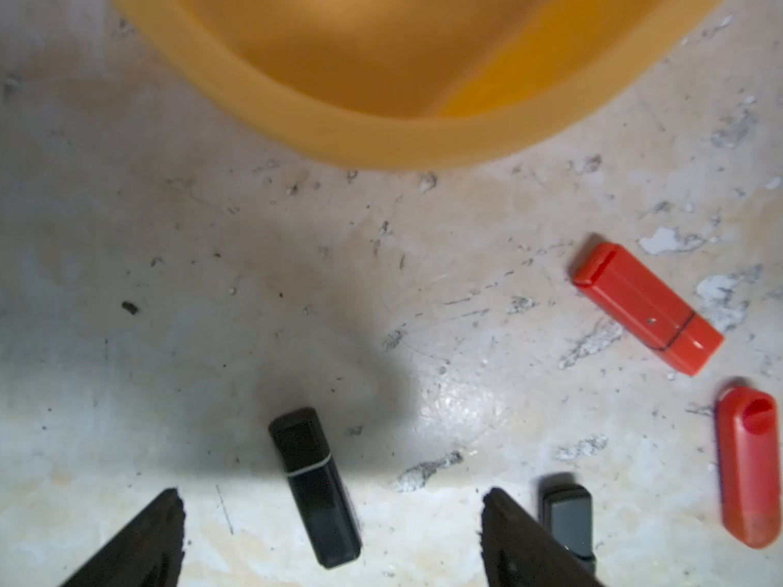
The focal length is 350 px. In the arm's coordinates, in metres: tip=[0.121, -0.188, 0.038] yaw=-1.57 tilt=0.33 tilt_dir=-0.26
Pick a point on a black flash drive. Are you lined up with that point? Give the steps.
Black flash drive: pixel (295, 429)
Where the gripper would land: (334, 446)
Error right in the image ~ -0.014 m
Error up in the image ~ 0.008 m
Image right, in the arm's axes = (cos(yaw), sin(yaw)) = (cos(-1.57), sin(-1.57)) = (0.001, -1.000)
Image up, in the arm's axes = (-sin(yaw), cos(yaw)) = (1.000, 0.001)
Move = error right * image right + error up * image up = -0.014 * (0.001, -1.000) + 0.008 * (1.000, 0.001) = (0.008, 0.014) m
New position = tip + move = (0.121, -0.188) + (0.008, 0.014) = (0.129, -0.174) m
Distance to move = sqrt(0.008**2 + 0.014**2) = 0.016 m
Lined up (within 0.02 m)? 0.016 < 0.02, so yes
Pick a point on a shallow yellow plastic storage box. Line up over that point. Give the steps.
Shallow yellow plastic storage box: pixel (380, 84)
Where the gripper would land: (334, 446)
Error right in the image ~ 0.014 m
Error up in the image ~ 0.113 m
Image right, in the arm's axes = (cos(yaw), sin(yaw)) = (cos(-1.57), sin(-1.57)) = (0.001, -1.000)
Image up, in the arm's axes = (-sin(yaw), cos(yaw)) = (1.000, 0.001)
Move = error right * image right + error up * image up = 0.014 * (0.001, -1.000) + 0.113 * (1.000, 0.001) = (0.113, -0.014) m
New position = tip + move = (0.121, -0.188) + (0.113, -0.014) = (0.234, -0.202) m
Distance to move = sqrt(0.113**2 + (-0.014)**2) = 0.114 m
Lined up before moving (within 0.02 m)? 0.114 >= 0.02, so no
